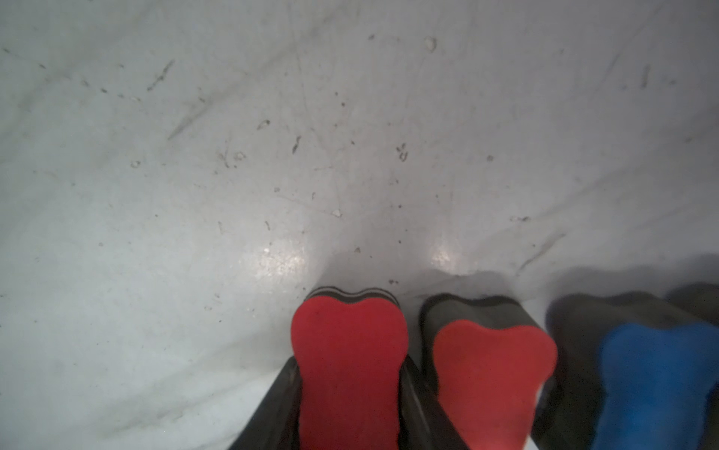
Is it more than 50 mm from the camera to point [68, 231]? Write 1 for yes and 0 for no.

1

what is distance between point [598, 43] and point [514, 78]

~23 mm

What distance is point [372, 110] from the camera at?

~81 mm

